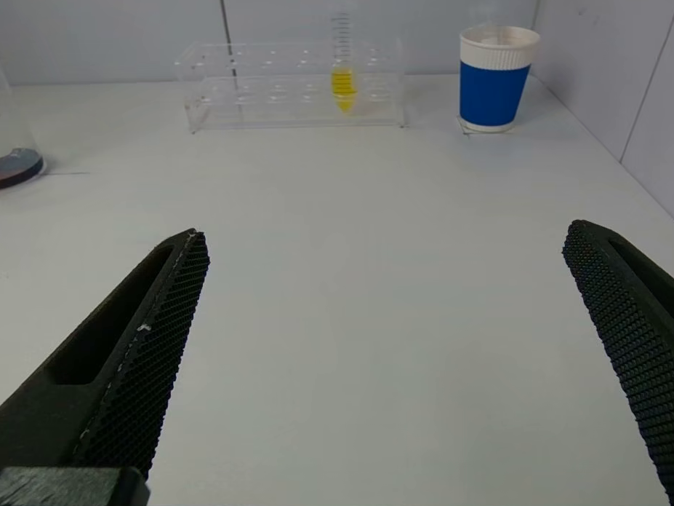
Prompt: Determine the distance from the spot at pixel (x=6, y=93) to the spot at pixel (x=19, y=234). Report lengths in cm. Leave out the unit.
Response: 13.7

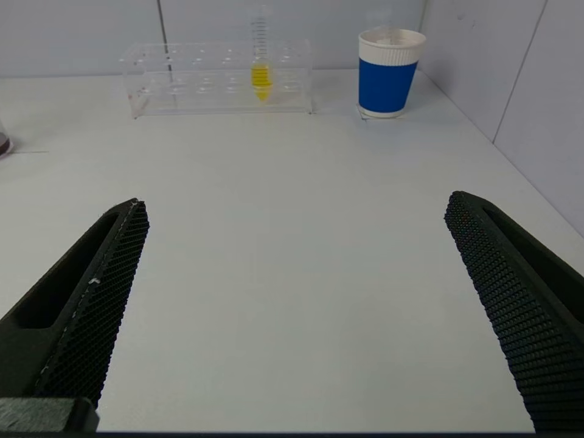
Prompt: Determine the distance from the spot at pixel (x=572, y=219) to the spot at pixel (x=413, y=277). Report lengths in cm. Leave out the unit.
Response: 16.3

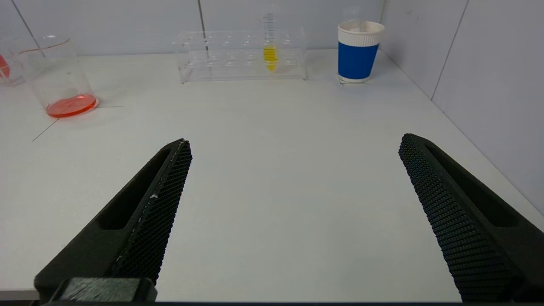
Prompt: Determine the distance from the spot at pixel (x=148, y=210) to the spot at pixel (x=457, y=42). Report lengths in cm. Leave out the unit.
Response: 45.1

